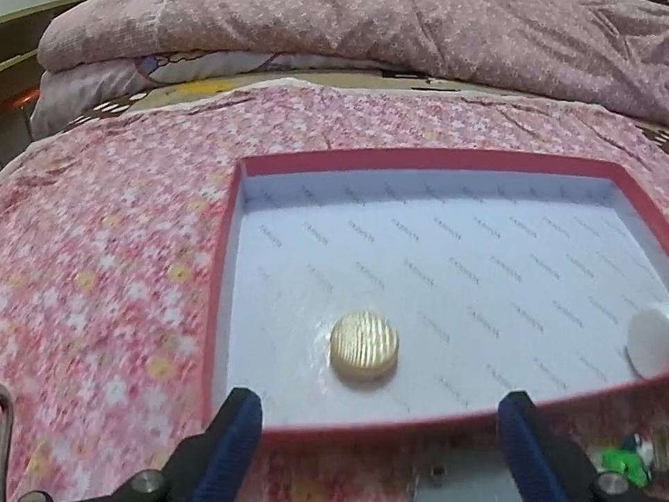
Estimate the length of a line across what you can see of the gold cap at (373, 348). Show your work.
Actual size ≈ 3.1 cm
Edges: (328, 348), (398, 348)
Size in the image = 398 − 328 = 70 px
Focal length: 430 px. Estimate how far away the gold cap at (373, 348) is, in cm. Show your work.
Distance from the camera = focal length × actual size ÷ size in the image = 430 × 3.1 ÷ 70 = 19.0 cm
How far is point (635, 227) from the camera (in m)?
0.270
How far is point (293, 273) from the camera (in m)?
0.227
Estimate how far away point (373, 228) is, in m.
0.255
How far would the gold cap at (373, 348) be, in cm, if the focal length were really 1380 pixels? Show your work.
Distance from the camera = focal length × actual size ÷ size in the image = 1380 × 3.1 ÷ 70 = 61.1 cm
